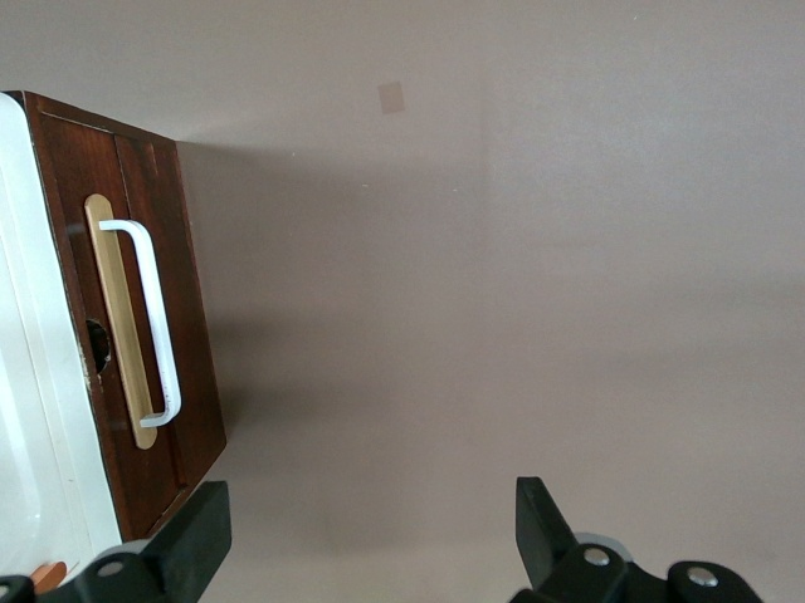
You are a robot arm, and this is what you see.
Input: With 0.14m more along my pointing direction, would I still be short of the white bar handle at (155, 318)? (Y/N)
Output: Y.
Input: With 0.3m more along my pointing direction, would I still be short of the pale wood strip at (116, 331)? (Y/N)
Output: N.
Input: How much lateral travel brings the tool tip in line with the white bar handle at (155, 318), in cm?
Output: Left by 18.6cm.
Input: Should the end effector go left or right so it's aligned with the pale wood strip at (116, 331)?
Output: Left.
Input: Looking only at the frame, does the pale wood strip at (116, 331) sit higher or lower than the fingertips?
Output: Higher.
